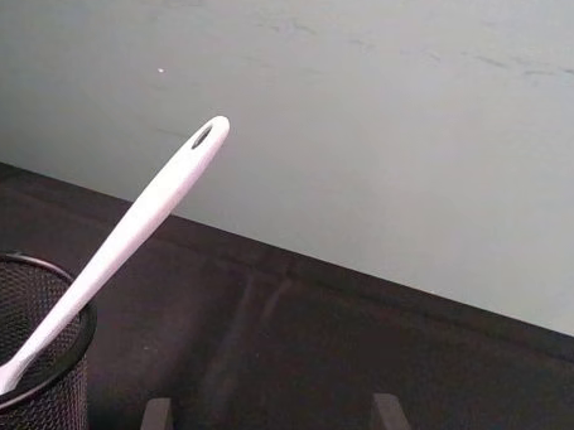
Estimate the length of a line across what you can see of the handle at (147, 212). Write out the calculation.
True span ≈ 12.4 cm
Opposite edges: (21, 363), (225, 119)
Span in the image = sqrt((225 - 21)^2 + (363 - 119)^2) = 318 px
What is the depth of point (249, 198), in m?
0.779
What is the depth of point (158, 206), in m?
0.177
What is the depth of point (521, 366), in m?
0.342
